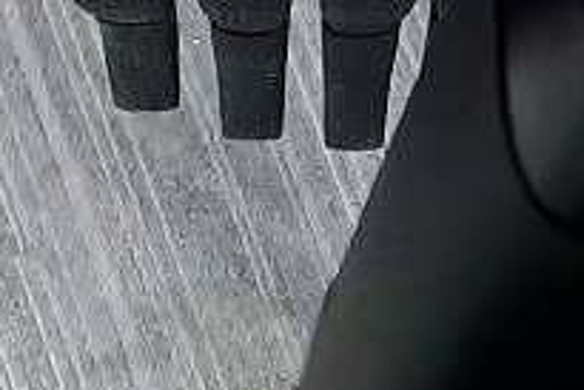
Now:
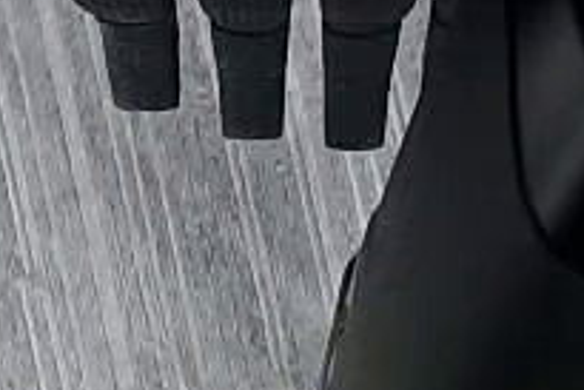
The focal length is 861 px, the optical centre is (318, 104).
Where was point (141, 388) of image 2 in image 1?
[143, 341]
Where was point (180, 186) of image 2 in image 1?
[154, 145]
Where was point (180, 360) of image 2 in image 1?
[176, 307]
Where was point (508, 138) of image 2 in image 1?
on the gripper
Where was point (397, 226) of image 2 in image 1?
on the gripper
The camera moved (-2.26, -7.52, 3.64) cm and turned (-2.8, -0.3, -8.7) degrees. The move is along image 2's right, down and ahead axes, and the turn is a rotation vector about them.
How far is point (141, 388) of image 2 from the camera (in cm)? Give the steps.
In image 1: (143, 341)
Lens distortion: small
With the camera's turn undone = (143, 341) rotated by (2.8, 0.3, 8.7) degrees = (119, 268)
Parallax in y = 268 - 388 = -120 px
Pixels from centre = 268 - 104 = 164 px
Depth = (focal length · move down - pixels from centre · move ahead) / parallax = (861 · (-7.52) - 164 · 3.64) / (-120) = (-6474.72 - 596.96) / (-120) = -7071.68 / (-120) = 58.9 cm
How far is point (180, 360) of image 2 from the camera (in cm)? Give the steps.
In image 1: (176, 307)
Lens distortion: small
With the camera's turn undone = (176, 307) rotated by (2.8, 0.3, 8.7) degrees = (156, 240)
Parallax in y = 240 - 360 = -120 px
Pixels from centre = 240 - 104 = 136 px
Depth = (focal length · move down - pixels from centre · move ahead) / parallax = (861 · (-7.52) - 136 · 3.64) / (-120) = (-6474.72 - 495.04) / (-120) = -6969.76 / (-120) = 58.1 cm
